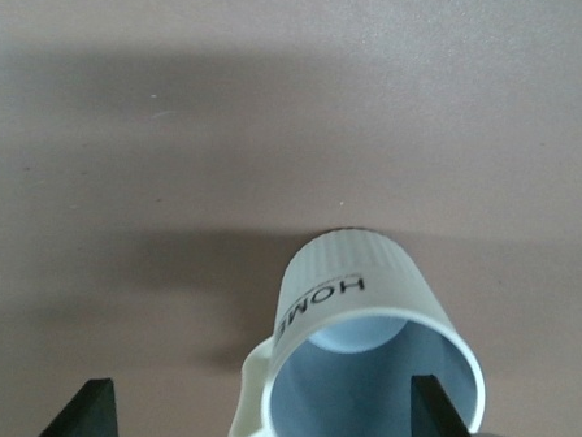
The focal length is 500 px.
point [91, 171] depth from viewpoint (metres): 0.258
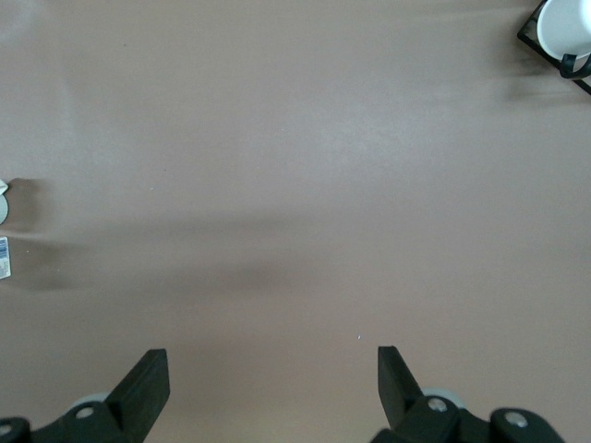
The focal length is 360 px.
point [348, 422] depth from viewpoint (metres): 0.658
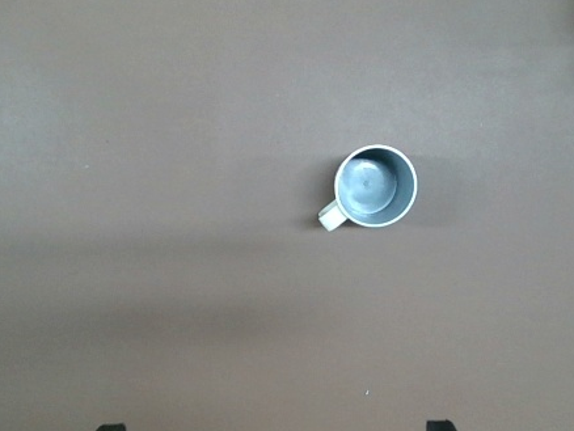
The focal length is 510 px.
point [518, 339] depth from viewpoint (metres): 0.608
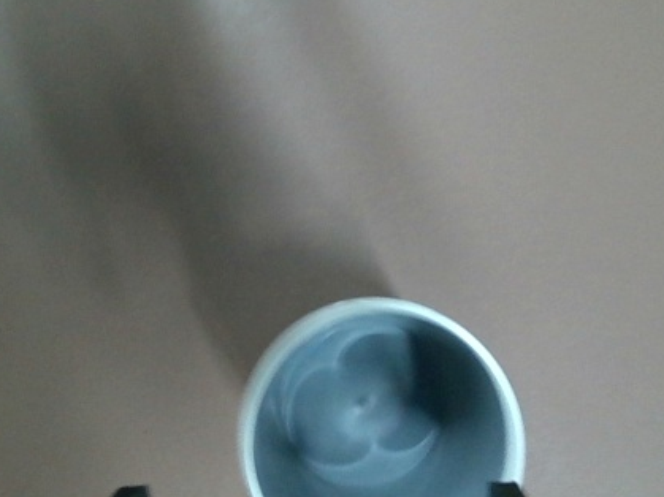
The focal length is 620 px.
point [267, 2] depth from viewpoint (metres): 0.283
